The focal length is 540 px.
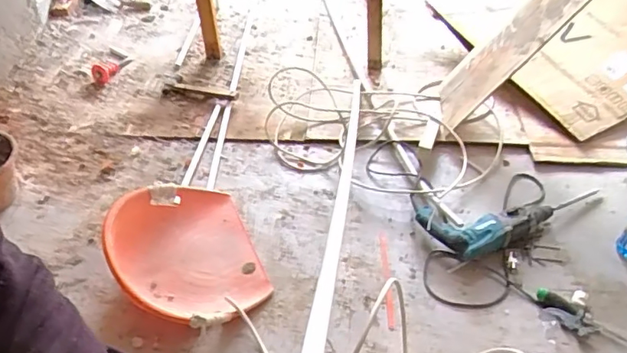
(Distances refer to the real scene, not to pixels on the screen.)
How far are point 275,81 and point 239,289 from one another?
95.2 centimetres

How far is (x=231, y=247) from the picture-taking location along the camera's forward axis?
60.57 inches

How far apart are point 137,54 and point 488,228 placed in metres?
1.596

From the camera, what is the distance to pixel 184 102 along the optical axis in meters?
2.054

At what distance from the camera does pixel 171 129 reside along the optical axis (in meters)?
1.961

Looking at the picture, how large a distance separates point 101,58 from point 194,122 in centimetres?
65.5

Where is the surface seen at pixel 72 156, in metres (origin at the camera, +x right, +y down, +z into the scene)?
(-0.822, -0.069, 1.857)

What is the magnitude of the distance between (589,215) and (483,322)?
0.553m

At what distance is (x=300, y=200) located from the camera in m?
1.701

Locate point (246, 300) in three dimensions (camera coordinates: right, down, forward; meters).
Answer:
(-0.173, 0.323, 1.416)

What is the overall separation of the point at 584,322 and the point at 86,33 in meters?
2.298

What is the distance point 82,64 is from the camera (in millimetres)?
2295

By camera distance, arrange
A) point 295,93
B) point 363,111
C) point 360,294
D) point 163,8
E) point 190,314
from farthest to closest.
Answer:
point 163,8 > point 295,93 > point 363,111 > point 360,294 > point 190,314

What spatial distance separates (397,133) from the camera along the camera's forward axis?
1.909m

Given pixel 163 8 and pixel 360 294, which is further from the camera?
pixel 163 8

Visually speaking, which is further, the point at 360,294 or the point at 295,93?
the point at 295,93

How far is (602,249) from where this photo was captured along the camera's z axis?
1585 millimetres

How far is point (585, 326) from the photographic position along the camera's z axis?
1377mm

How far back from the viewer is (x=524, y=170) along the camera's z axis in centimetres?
183.9

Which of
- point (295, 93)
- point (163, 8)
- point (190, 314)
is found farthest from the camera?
point (163, 8)

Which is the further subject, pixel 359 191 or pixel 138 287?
pixel 359 191

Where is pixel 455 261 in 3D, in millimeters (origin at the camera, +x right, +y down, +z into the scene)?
(397, 239, 1525)

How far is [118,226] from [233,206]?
331 mm
